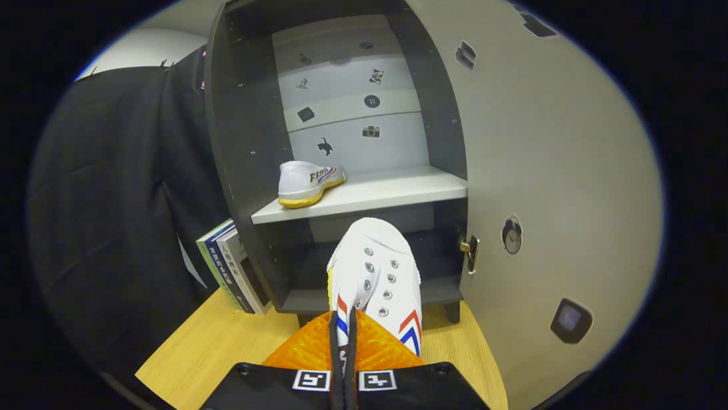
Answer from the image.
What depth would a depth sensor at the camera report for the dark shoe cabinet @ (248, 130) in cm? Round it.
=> approx. 33 cm
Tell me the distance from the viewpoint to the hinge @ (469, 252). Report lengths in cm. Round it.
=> approx. 28 cm
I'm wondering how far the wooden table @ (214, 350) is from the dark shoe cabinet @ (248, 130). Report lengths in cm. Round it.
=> approx. 57 cm
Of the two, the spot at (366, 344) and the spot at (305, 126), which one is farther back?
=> the spot at (305, 126)
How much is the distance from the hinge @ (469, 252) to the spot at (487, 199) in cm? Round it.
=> approx. 10 cm
